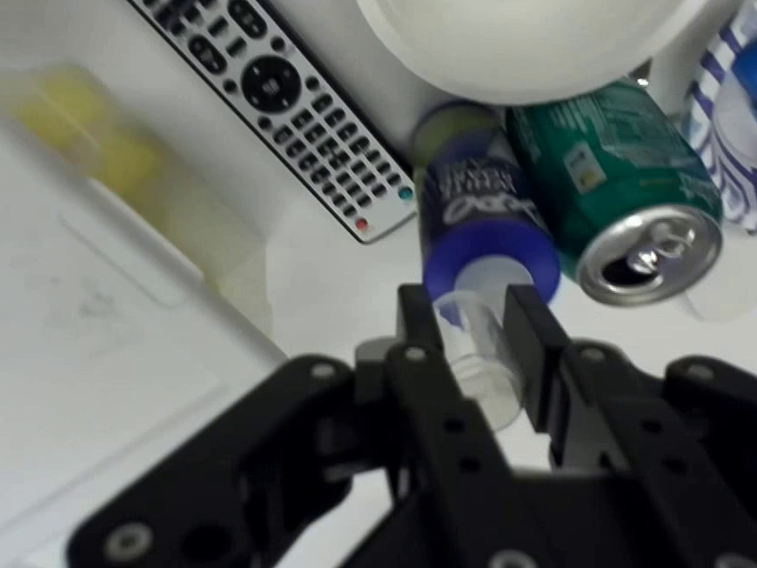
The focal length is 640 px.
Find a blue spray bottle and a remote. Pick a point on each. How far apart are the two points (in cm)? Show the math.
Blue spray bottle: at (475, 195), depth ~ 24.1 cm
Remote: at (271, 84), depth ~ 31.1 cm
Offset across the image ~ 10.5 cm
Depth offset = 31.1 - 24.1 = 7.0 cm
Straight-line distance = sqrt(offset across the image**2 + depth offset**2) = sqrt(10.5**2 + 7.0**2) = 12.6 cm
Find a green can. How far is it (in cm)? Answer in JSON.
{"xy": [606, 150], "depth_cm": 25.0}
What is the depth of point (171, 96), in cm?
33.9
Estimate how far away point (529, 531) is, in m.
0.074
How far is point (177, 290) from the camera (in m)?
0.257
